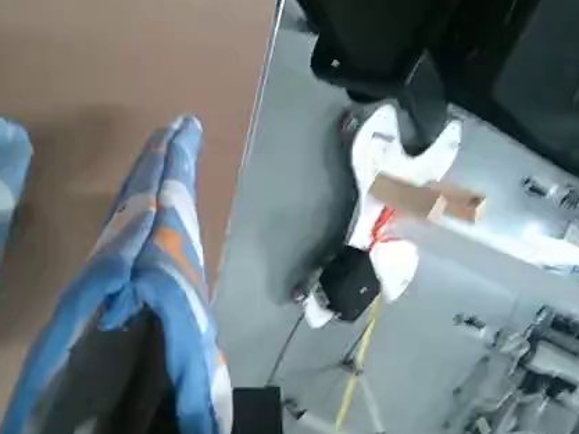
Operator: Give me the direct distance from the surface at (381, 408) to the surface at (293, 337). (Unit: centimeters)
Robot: Best guess: 147.8 cm.
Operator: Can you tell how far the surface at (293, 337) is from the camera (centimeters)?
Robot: About 222.2 cm from the camera.
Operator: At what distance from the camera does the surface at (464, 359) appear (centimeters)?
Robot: Estimated at 445.1 cm.
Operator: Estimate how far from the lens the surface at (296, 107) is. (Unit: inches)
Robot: It's 66.4 in away.
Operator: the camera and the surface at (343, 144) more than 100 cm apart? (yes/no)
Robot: yes
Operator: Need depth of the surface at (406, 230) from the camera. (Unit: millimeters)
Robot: About 2113 mm.
